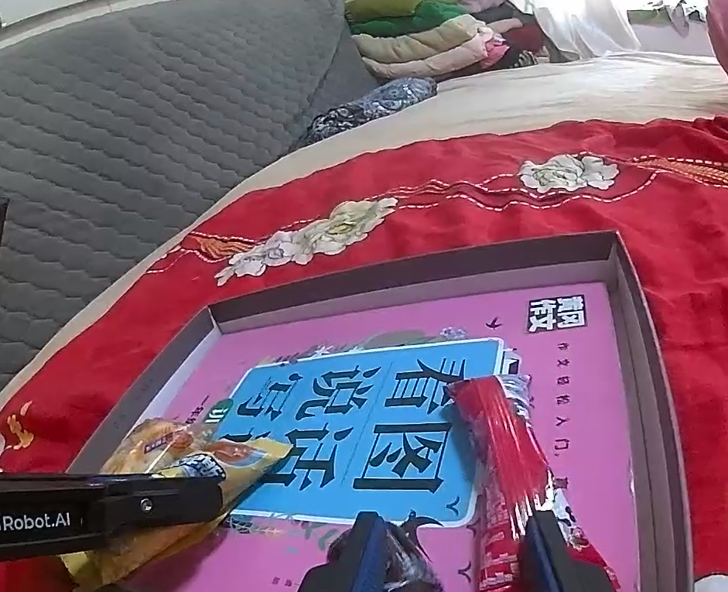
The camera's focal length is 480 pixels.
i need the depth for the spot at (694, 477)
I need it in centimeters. 12.3 cm.
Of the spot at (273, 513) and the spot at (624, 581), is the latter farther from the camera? No.
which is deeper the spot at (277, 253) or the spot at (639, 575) The spot at (277, 253).
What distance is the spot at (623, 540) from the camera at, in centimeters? 11.4 cm.
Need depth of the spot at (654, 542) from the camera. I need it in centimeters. 10.2 cm.
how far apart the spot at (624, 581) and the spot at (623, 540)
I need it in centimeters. 1.5 cm.
